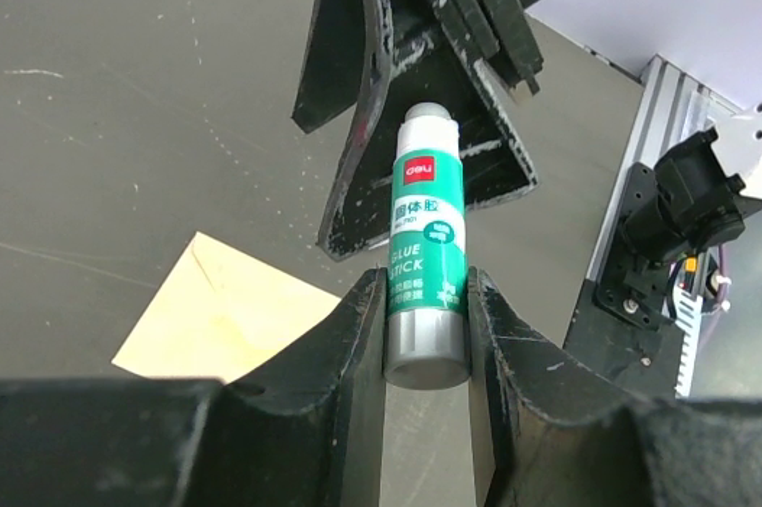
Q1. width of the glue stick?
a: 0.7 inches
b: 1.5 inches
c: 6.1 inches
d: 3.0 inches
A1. a: 0.7 inches

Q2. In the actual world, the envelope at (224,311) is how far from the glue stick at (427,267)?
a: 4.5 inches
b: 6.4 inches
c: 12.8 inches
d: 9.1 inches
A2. c: 12.8 inches

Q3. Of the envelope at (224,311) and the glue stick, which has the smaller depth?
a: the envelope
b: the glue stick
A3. b: the glue stick

